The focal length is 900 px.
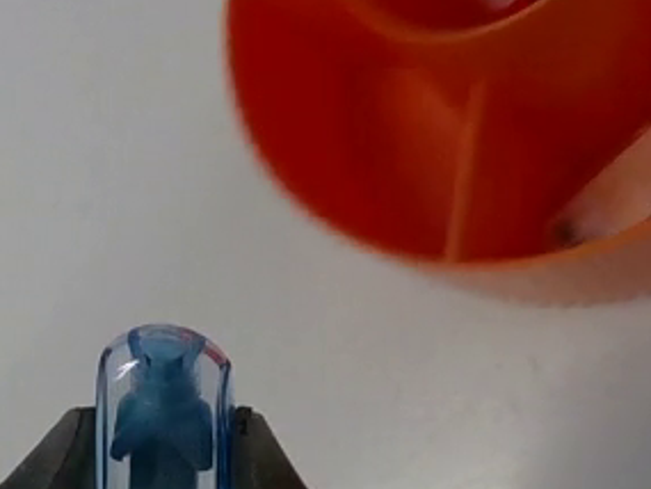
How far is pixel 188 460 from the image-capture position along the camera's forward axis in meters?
0.128

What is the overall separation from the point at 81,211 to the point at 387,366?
0.520 ft

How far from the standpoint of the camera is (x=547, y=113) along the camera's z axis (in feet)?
0.743

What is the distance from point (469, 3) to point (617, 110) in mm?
45

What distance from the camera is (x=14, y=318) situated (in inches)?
15.29

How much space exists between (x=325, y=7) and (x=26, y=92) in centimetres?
21.7

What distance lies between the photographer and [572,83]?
0.711 feet

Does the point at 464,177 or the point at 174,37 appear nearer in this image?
the point at 464,177

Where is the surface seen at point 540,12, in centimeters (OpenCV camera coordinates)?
(4.1, -4.5, 18.7)

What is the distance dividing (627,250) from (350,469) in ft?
0.461

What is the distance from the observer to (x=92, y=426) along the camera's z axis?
0.130 meters

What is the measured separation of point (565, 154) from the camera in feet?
0.812

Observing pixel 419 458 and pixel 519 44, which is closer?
pixel 519 44

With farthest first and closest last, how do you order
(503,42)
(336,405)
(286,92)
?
(336,405) → (286,92) → (503,42)

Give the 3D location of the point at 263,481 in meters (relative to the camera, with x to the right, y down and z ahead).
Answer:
(-0.007, 0.029, 0.107)

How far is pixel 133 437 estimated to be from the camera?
4.97 inches

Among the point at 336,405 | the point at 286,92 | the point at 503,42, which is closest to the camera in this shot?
the point at 503,42

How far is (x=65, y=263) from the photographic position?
1.250 feet

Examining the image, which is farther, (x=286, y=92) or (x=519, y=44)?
(x=286, y=92)

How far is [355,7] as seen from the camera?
202mm

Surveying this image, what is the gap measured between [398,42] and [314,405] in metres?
0.156

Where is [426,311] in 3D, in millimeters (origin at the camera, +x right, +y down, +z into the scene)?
(33, 23, 306)

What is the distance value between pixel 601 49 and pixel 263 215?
0.523 feet
